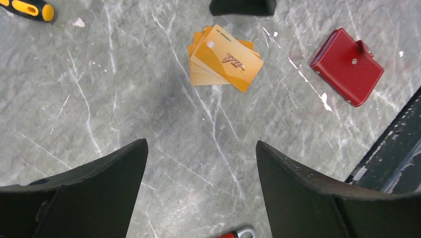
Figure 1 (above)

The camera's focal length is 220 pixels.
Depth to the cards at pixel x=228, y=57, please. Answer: 292 mm.
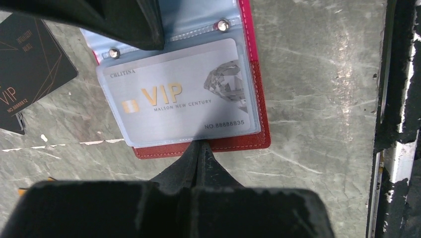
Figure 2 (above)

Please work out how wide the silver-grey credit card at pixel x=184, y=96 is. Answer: 56 mm.
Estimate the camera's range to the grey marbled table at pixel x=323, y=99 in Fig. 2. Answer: 126 mm.
